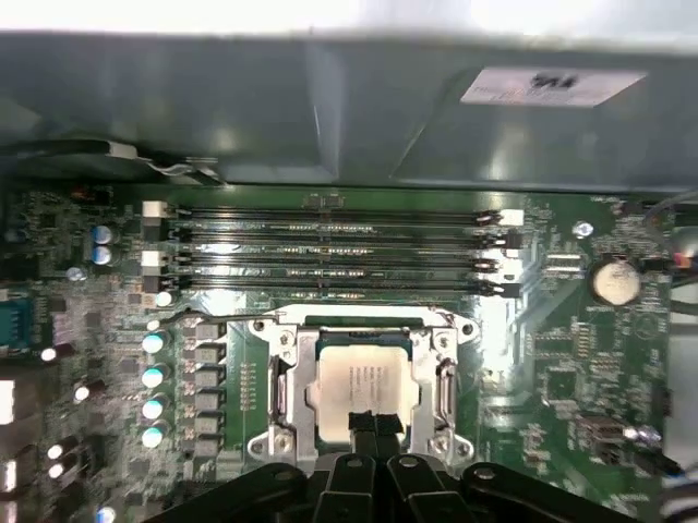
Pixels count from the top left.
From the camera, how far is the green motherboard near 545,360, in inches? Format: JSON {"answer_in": 7.9}
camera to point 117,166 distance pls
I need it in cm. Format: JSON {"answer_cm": 16.9}
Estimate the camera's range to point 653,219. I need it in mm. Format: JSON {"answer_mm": 199}
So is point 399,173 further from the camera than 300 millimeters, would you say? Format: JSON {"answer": false}
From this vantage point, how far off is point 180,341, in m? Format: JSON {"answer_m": 0.196}
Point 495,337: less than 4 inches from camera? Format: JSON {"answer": false}
